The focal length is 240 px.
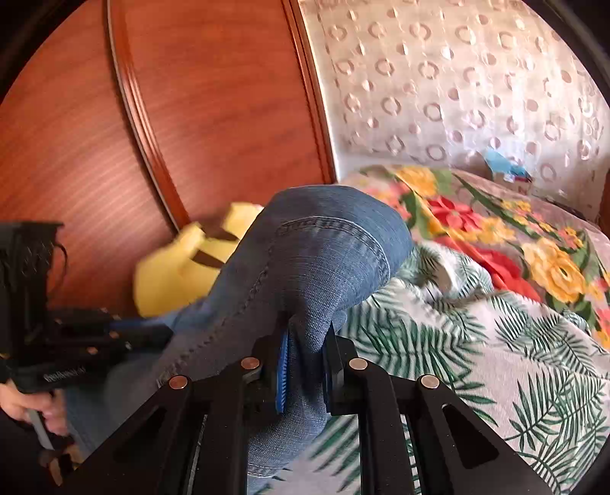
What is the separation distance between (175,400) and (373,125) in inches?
74.69

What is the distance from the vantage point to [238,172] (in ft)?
1.813

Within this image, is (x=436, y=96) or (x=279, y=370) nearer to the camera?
(x=279, y=370)

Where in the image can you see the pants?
(324, 251)

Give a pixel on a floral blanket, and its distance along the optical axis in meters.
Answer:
[496, 229], 0.611 meters

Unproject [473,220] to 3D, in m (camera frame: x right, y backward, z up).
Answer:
(0.613, -0.668, 0.138)

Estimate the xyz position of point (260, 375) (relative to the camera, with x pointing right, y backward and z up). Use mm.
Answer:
(-15, -73, -40)

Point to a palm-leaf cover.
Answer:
(496, 362)

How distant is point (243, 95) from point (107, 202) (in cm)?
41.9

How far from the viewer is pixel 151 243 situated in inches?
17.22

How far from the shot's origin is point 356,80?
51.95 inches

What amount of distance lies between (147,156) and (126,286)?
0.926ft

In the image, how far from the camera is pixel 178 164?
424 mm

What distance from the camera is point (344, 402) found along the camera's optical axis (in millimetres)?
65

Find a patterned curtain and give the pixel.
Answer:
[458, 76]

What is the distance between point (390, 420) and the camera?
48 mm

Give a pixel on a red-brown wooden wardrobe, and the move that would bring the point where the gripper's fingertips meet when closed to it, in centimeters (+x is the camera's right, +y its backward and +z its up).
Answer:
[191,114], offset (-24.9, -27.3, 35.7)

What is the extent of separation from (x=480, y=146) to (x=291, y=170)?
1.385 metres

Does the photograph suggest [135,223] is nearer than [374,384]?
No

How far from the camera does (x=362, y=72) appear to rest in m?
1.243

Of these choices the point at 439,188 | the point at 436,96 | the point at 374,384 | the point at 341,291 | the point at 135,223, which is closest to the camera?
the point at 374,384

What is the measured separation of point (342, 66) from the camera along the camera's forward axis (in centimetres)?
128.6
